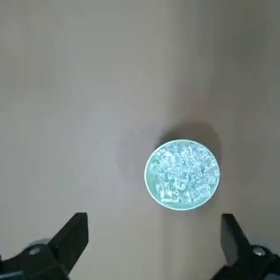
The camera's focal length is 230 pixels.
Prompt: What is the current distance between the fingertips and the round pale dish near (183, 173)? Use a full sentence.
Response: The distance from the fingertips to the round pale dish near (183, 173) is 10.5 inches.

